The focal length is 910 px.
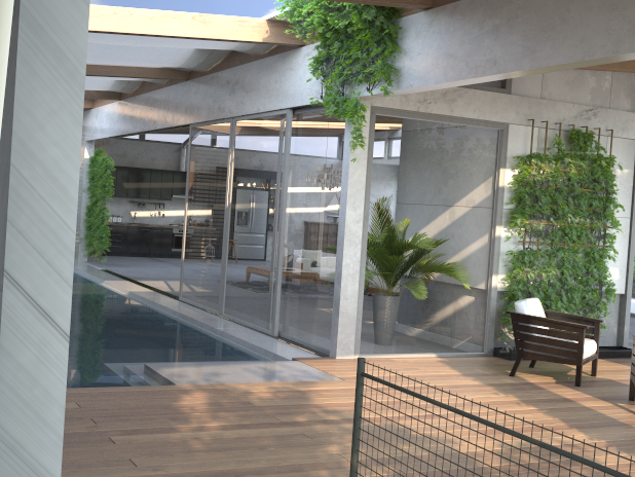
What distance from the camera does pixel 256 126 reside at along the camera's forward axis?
38.4 ft

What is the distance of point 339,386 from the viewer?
26.4 feet

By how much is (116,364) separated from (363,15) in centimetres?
406

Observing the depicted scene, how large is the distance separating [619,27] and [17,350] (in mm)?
5258

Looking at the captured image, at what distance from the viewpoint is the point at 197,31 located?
993 centimetres

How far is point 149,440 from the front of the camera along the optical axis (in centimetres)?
583

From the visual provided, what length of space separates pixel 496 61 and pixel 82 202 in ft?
49.4

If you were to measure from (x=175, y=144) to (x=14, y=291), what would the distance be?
22.8m

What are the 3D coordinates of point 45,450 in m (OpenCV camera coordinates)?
(-0.56, 0.44, 1.88)

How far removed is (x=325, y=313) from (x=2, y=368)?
8.16 m

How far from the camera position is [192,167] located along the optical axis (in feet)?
45.6

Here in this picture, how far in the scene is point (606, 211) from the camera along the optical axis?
10.7 metres

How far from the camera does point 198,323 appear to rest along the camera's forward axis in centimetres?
1193

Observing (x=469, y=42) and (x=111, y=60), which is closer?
(x=469, y=42)

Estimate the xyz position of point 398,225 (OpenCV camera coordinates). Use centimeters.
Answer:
(87, -14, 978)

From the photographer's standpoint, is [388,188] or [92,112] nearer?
[388,188]

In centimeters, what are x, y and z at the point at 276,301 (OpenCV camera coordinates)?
(-48, 75, 1089)

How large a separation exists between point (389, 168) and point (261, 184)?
7.60 ft

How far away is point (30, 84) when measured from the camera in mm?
1825

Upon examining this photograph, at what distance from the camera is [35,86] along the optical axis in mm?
1828

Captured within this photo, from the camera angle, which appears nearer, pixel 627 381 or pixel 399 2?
pixel 399 2

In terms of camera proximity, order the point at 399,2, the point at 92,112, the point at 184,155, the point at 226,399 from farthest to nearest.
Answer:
1. the point at 184,155
2. the point at 92,112
3. the point at 399,2
4. the point at 226,399

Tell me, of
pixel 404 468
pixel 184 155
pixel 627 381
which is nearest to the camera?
pixel 404 468
